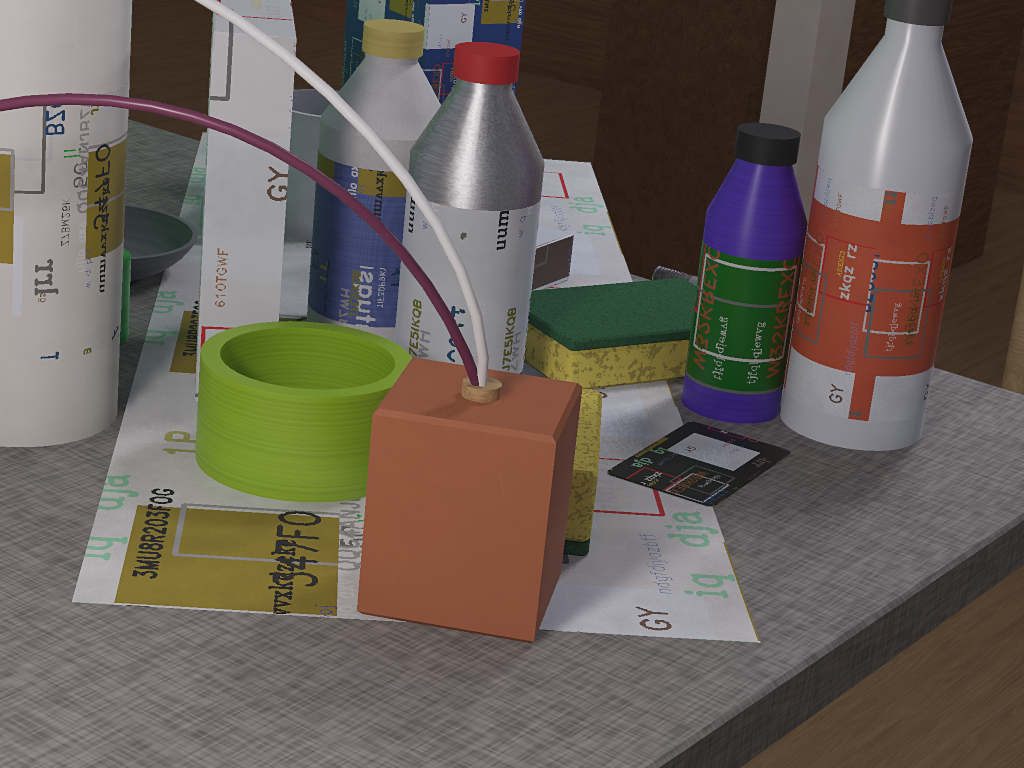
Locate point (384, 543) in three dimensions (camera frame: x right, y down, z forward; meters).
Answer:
(-0.048, 0.060, 0.824)

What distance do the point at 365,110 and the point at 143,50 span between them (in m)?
3.747

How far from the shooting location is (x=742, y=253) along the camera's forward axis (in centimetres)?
103.6

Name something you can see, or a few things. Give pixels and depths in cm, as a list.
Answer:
- bottle [747,282]: 104.0 cm
- box [245,172]: 98.5 cm

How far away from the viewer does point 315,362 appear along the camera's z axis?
996mm

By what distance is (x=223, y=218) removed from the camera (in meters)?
0.991

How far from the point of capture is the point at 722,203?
3.417ft

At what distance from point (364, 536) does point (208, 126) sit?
0.166 metres

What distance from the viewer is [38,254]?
926mm

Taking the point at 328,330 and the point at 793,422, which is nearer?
the point at 328,330

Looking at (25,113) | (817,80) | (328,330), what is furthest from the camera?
(817,80)

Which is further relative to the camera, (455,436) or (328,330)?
(328,330)

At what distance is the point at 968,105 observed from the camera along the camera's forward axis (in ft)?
11.825

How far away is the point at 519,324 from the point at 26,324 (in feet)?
0.772

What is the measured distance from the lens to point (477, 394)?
2.700ft

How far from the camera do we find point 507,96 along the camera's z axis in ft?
3.319

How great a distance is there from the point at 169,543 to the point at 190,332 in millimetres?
249

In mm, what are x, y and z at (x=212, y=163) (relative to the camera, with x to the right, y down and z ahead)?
(-133, -98, 982)
